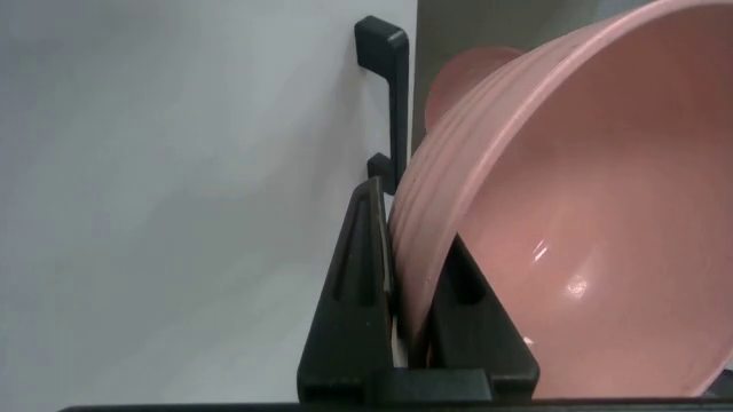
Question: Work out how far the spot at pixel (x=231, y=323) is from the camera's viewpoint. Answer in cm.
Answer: 19.9 centimetres

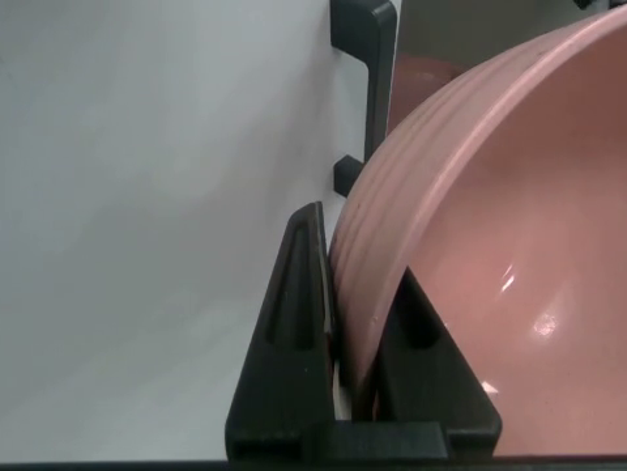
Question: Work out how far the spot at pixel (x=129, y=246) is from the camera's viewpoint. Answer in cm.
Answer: 13.3 centimetres

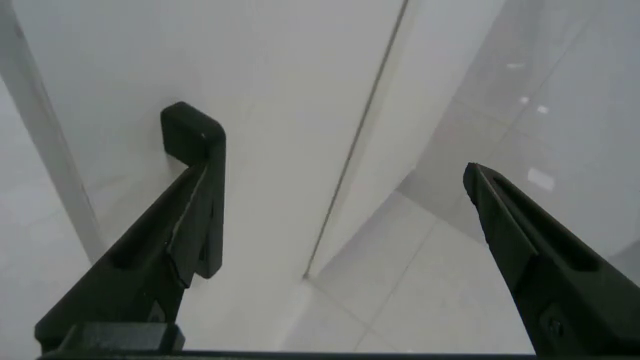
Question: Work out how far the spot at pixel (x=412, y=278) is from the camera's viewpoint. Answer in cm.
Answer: 94.9 centimetres

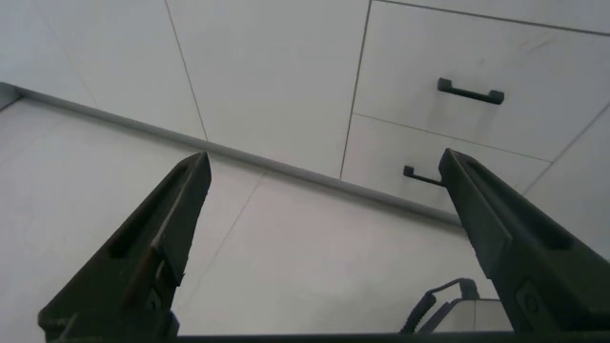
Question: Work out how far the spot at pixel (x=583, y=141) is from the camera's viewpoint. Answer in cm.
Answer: 50.5 centimetres

